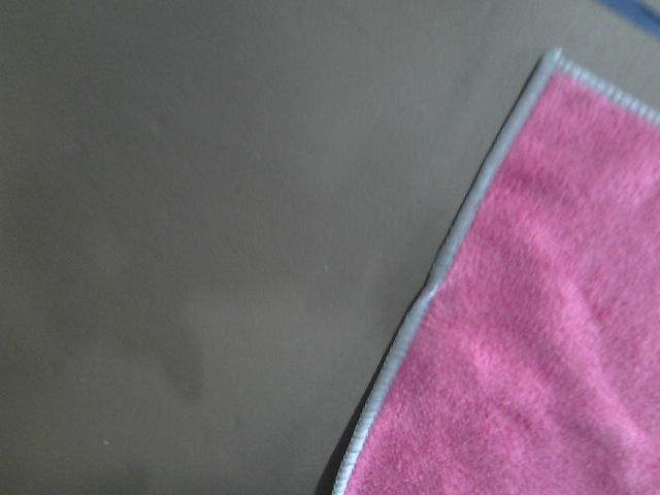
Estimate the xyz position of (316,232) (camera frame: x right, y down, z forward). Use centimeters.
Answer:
(-0.6, -0.7, 19.5)

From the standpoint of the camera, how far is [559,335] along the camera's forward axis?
0.656 feet

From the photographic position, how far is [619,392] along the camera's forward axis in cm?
20.4

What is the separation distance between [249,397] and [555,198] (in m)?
0.15

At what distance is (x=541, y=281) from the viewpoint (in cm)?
19.8

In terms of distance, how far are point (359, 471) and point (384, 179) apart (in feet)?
0.40

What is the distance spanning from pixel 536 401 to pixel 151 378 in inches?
6.24

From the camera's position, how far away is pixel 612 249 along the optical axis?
0.659 ft

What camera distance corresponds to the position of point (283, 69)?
19.1cm

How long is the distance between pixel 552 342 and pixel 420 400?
0.06 m

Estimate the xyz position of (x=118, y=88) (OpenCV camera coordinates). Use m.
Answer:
(-0.083, -0.063, 0.186)

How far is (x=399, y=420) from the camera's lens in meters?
0.20

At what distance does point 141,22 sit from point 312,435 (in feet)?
0.58

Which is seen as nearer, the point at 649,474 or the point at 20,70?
the point at 20,70

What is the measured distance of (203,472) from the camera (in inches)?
7.65

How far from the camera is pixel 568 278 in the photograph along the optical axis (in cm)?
19.9

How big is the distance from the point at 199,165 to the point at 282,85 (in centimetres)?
4.6

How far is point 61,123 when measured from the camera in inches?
7.29

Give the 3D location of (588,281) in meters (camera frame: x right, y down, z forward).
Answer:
(0.108, 0.013, 0.201)
